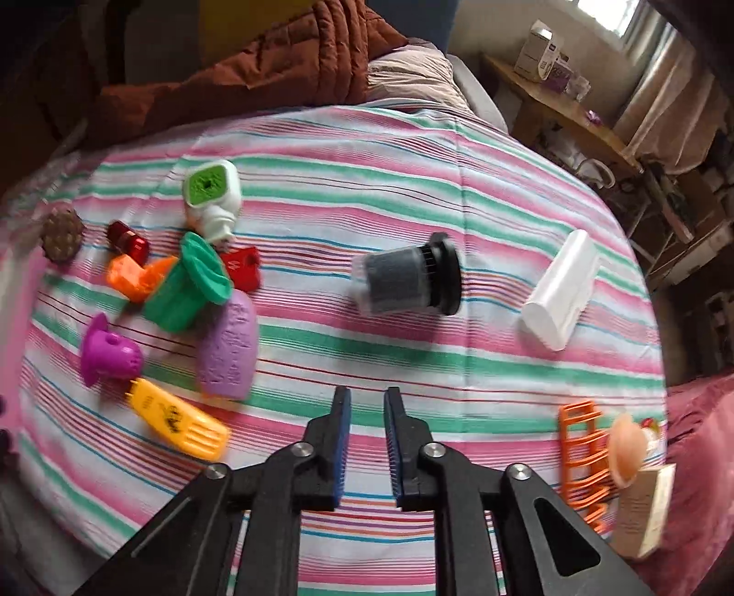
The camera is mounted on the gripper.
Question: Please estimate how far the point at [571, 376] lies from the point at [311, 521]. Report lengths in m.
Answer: 0.242 meters

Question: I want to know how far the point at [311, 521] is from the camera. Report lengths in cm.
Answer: 14.2 centimeters

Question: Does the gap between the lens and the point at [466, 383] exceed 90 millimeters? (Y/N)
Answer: Y

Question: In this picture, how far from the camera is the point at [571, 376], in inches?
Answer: 8.0 inches

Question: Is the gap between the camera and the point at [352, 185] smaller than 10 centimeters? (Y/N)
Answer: N

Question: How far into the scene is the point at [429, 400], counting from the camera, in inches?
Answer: 7.2 inches

